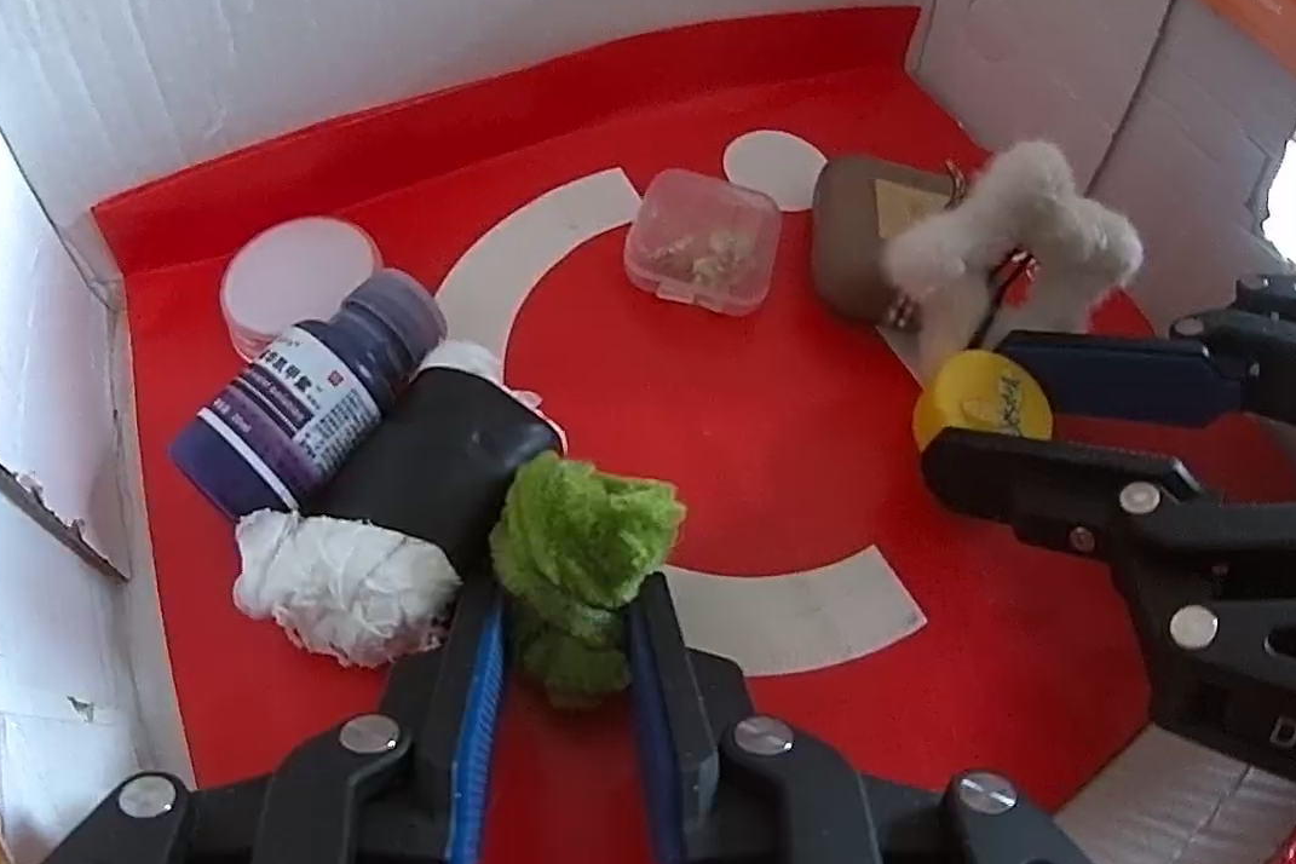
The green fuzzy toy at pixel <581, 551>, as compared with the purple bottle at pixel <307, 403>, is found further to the right in the image.
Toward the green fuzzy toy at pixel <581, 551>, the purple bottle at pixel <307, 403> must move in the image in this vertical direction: down.
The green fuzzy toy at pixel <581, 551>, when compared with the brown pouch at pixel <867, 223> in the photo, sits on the left.
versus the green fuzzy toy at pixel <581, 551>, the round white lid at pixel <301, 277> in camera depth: farther
